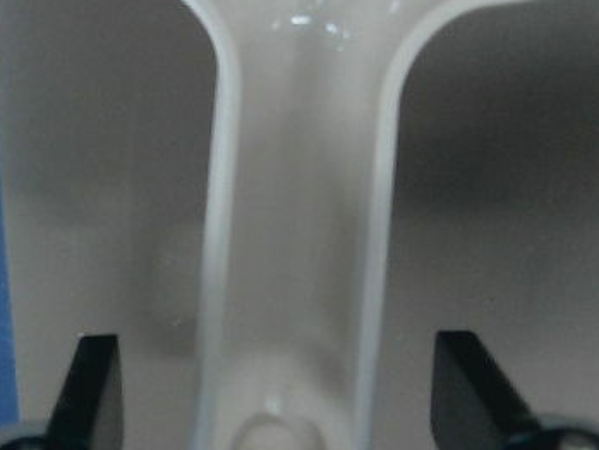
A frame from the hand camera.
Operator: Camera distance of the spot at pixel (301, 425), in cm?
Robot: The camera is 15.8 centimeters from the spot at pixel (301, 425).
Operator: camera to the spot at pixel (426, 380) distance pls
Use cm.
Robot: About 22.4 centimeters.
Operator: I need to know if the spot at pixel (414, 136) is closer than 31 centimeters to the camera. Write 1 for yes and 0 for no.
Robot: 1
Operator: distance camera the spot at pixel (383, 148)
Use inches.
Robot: 5.7 inches or so.
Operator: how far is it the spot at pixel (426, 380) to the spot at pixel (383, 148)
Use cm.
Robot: Just about 9.9 centimeters.
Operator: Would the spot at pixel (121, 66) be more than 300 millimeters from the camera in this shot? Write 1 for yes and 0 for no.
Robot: 0
